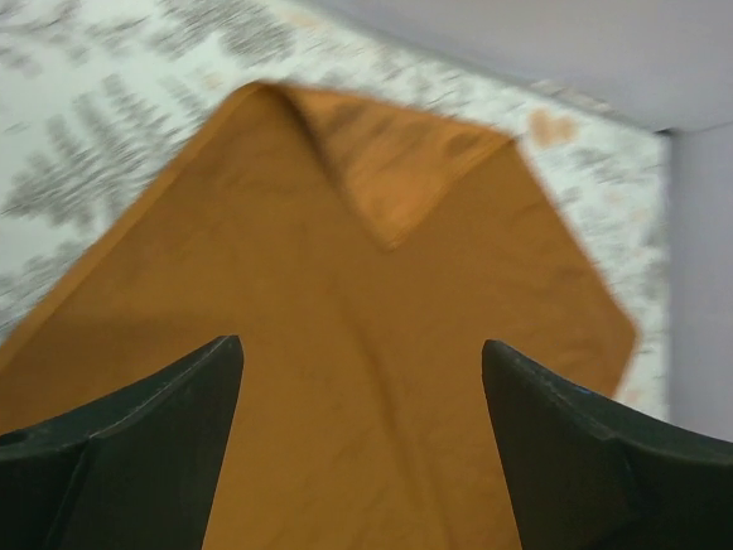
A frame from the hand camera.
What distance separates the point at x=336, y=539 from the camera?
around 33.3 cm

Could you estimate how far the point at x=134, y=288 is from the camera?
around 26.7 cm

What is the distance between the camera and the point at x=207, y=285?
around 29.0 cm

Which lies at a shorter distance from the camera: the point at x=85, y=76 or the point at x=319, y=515?
the point at x=85, y=76

